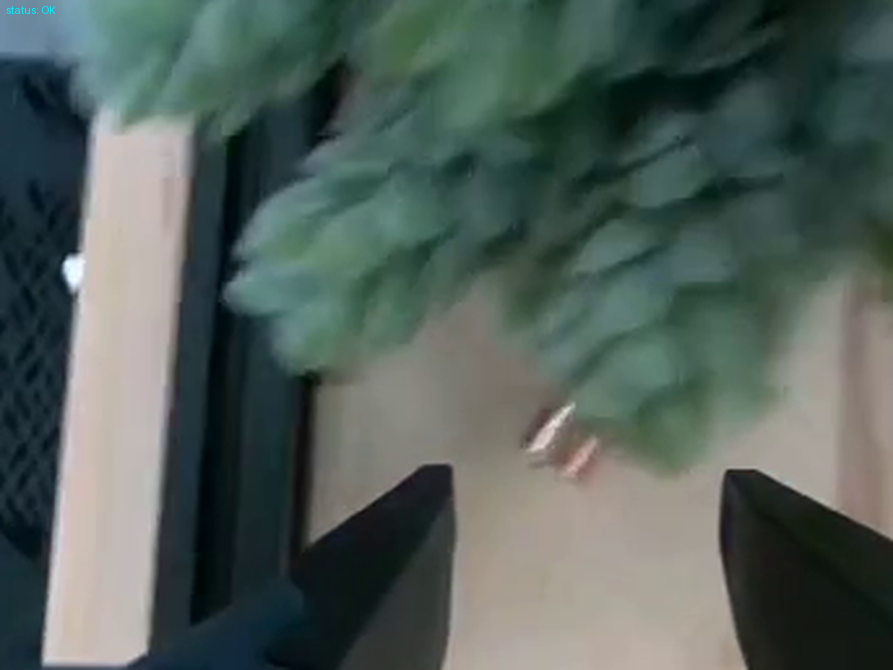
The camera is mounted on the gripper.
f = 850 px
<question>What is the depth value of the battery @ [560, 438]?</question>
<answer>around 5.9 in</answer>
